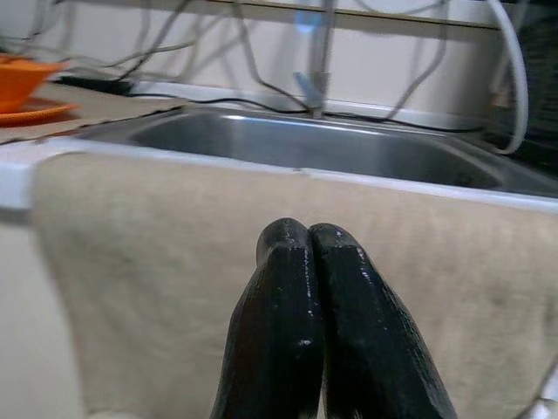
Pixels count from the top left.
> Compute the depth of the spot at (318, 113) in camera coordinates.
0.691m
> Is the camera closer to the spot at (64, 298) than to the spot at (387, 259)?
no
> What's the distance to the spot at (388, 222) from the camera position?
0.234m
> Depth of the spot at (17, 223) from the viewer?
0.282m
> How much more distant from the viewpoint is the spot at (325, 106) than the spot at (91, 194)?
0.500m
